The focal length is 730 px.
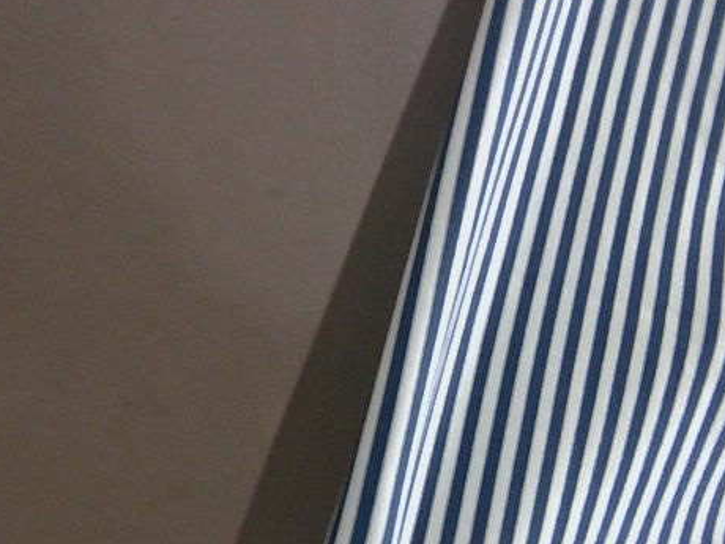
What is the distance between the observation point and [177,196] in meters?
0.168

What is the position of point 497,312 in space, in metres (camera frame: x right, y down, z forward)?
(0.033, 0.010, 0.181)

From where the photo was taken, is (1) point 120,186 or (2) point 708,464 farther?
(2) point 708,464

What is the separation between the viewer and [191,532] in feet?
0.557

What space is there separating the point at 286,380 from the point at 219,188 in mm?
48

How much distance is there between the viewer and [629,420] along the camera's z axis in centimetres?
18.8

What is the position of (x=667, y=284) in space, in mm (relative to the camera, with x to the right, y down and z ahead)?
(77, 3, 191)

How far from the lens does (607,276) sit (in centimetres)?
18.8

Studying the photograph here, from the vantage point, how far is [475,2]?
0.181 metres

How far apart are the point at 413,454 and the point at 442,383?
18 millimetres

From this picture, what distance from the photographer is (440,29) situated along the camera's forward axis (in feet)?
0.589

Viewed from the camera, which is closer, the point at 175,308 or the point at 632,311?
the point at 175,308

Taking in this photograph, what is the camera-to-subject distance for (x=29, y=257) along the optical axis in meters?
0.161

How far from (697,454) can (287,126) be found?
5.21 inches

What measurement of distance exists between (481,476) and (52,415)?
10.3 centimetres

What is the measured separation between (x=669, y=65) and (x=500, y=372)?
0.088 metres

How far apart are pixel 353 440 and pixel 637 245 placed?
0.283ft

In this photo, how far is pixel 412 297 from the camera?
0.575 feet

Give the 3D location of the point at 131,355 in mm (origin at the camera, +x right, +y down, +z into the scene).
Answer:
(-53, 19, 166)

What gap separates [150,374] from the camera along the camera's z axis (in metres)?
0.167
